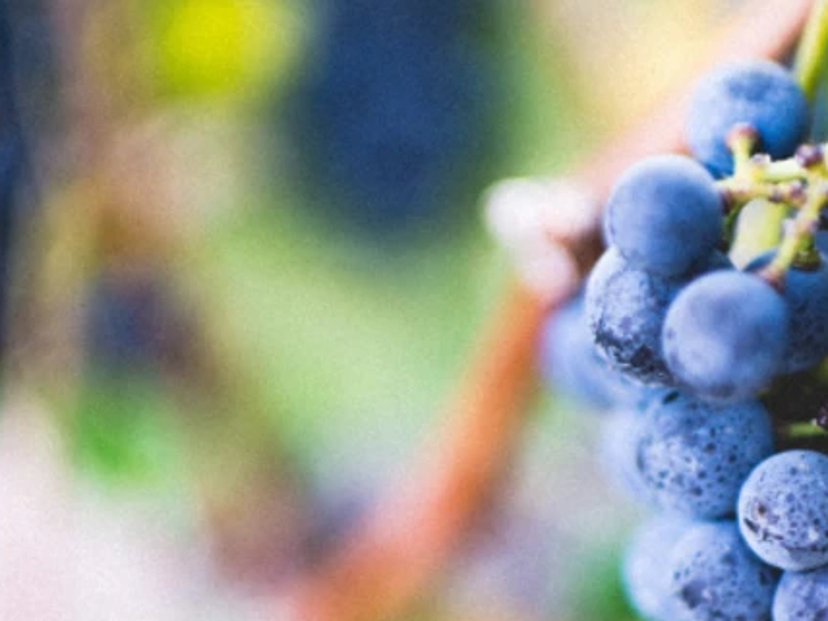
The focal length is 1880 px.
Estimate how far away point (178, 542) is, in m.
0.51
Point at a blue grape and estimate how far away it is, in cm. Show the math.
Location: (631, 316)
Edges: (616, 248), (633, 382)
Apparent size = √((633 - 616)² + (382 - 248)²) = 135 px
Actual size ≈ 1.3 cm
Distance from the camera = focal length × actual size / apparent size = 1880 × 1.3 / 135 = 18.1 cm
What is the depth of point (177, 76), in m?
0.38
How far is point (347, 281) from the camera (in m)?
0.51
